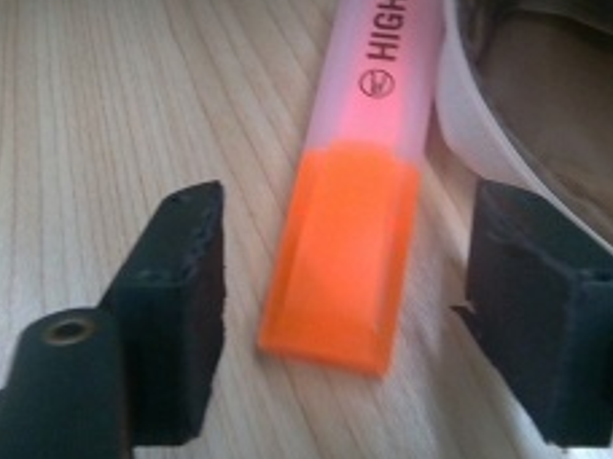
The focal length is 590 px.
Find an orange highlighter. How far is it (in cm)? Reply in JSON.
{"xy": [342, 248], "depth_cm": 10.8}
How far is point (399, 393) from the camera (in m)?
0.107
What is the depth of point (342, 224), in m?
0.111
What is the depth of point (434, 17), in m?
0.135
